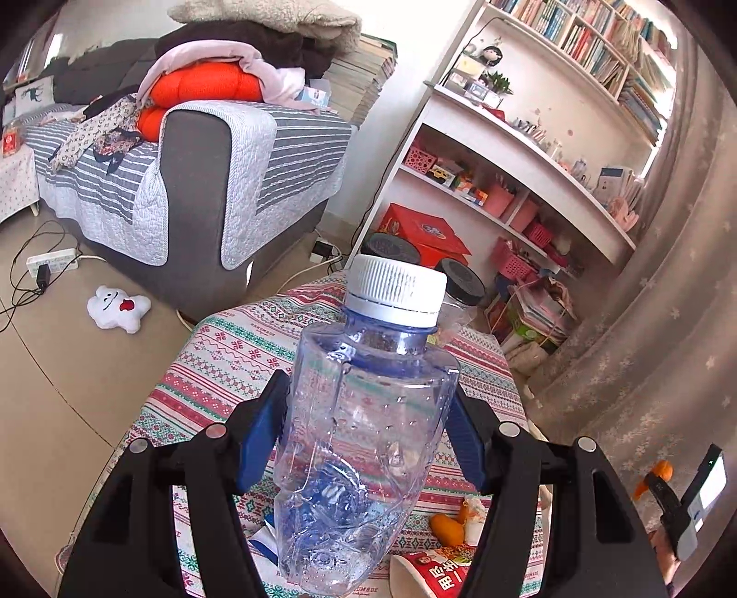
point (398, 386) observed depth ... 82 millimeters.
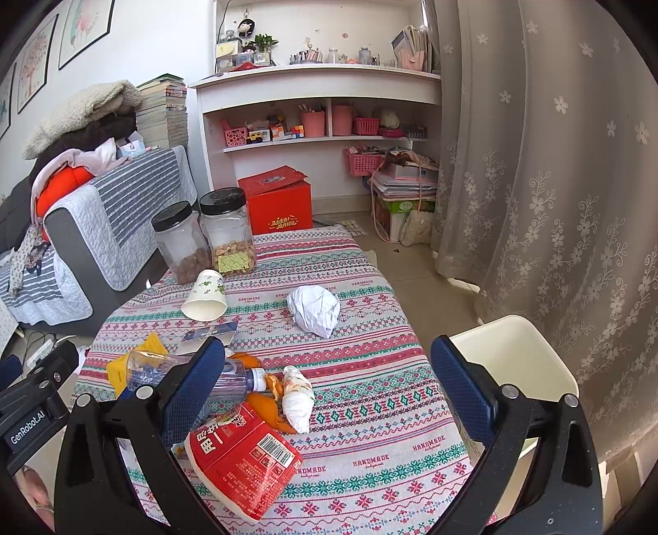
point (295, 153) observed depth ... 1192 millimeters.
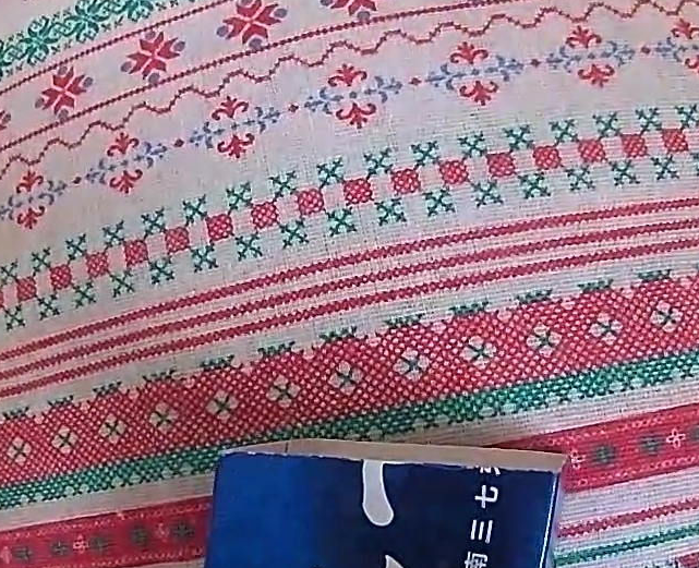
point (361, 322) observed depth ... 148 millimeters.
